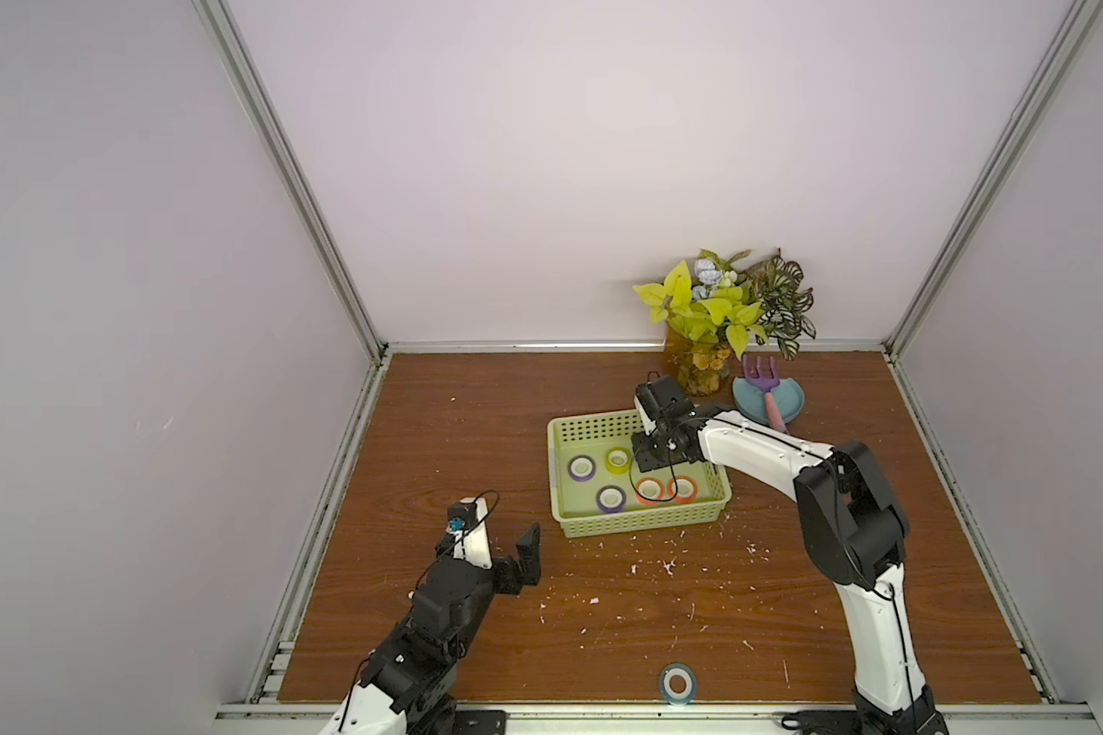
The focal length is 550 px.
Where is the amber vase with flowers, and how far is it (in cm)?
(709, 309), 93.1 cm
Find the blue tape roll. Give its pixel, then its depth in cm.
(678, 681), 79.8 cm
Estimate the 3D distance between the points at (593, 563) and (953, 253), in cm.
88.2
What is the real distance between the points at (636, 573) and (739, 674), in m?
0.211
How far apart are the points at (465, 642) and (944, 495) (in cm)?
86.8
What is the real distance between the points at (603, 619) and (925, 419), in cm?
80.8
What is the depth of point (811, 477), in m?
0.563
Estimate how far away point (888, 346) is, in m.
1.255
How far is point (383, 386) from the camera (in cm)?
118.4
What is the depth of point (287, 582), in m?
0.954
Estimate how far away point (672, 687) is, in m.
0.789
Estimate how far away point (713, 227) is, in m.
1.002
